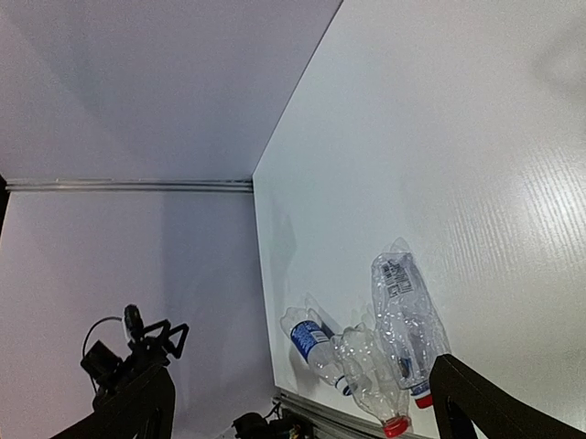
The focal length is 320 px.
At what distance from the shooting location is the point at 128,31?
49.4 cm

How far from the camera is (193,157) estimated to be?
0.935 meters

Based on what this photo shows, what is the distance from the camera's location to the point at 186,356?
847 mm

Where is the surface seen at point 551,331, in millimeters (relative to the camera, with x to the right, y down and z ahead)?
(220, 94, 186)

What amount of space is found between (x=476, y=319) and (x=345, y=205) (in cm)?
28.7

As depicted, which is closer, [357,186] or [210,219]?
[357,186]

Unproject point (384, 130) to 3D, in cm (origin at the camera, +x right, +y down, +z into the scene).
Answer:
(12.9, -12.5, 40.3)

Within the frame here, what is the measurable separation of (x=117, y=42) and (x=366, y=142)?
0.552 m

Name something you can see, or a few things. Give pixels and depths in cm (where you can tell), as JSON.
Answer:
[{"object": "red cap", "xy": [424, 401]}, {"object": "blue-labelled Pepsi bottle", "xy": [314, 340], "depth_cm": 49.5}]

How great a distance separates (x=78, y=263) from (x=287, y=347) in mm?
710

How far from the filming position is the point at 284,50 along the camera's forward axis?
611 millimetres

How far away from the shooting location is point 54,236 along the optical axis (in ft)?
2.741

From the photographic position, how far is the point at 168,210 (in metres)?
1.012

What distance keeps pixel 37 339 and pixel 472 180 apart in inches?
44.66

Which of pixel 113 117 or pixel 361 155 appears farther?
pixel 113 117

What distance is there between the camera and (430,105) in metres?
0.319

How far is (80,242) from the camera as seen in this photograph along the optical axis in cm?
86.1

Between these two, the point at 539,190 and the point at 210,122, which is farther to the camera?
the point at 210,122
